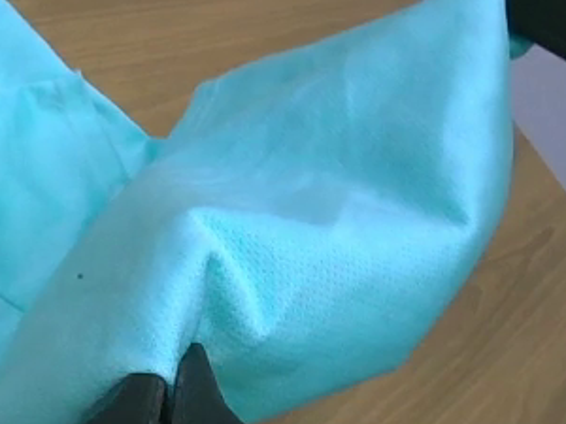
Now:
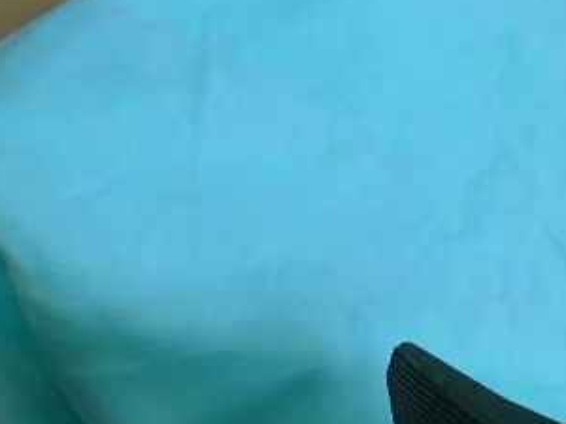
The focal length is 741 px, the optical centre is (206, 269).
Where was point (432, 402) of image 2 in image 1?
on the gripper
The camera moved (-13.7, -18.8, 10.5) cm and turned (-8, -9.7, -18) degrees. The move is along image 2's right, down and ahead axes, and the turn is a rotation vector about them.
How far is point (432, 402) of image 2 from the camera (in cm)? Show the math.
Match in image 1: it moves with the camera, so can't triangulate
Estimated depth ≈ 12.2 cm
